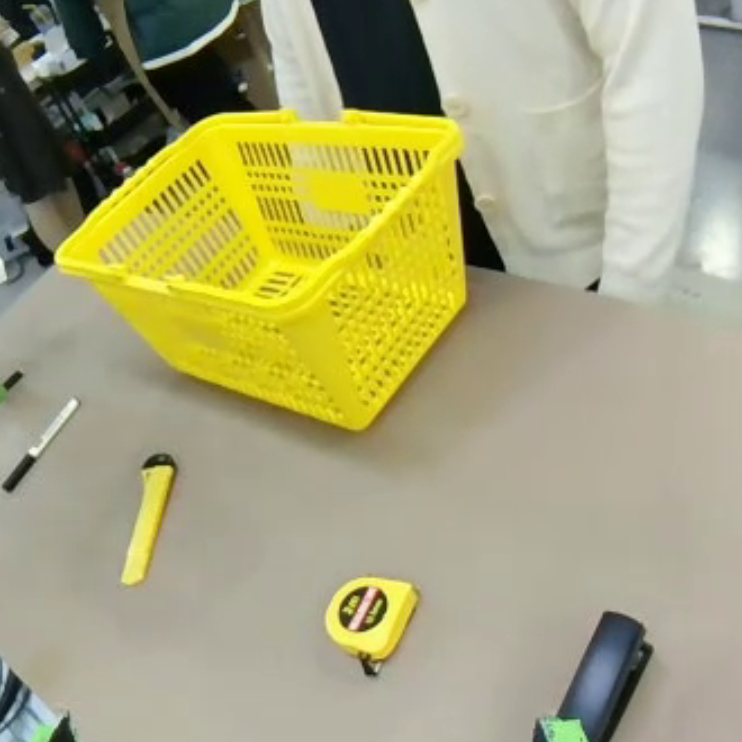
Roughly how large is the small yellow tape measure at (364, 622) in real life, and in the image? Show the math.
Physical span ~ 5.9 cm
Edges: (349, 653), (385, 580)
Span in the image = sqrt((385 - 349)**2 + (653 - 580)**2) = 81 px
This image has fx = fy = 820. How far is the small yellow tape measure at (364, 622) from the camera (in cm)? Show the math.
Distance = focal length * physical span / span in the image = 820 * 5.9 / 81 = 59.7 cm
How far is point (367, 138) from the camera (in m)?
0.69
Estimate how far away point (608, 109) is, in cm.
59.2
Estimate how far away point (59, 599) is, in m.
0.84
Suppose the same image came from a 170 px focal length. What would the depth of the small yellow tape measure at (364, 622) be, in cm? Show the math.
Distance = focal length * physical span / span in the image = 170 * 5.9 / 81 = 12.4 cm
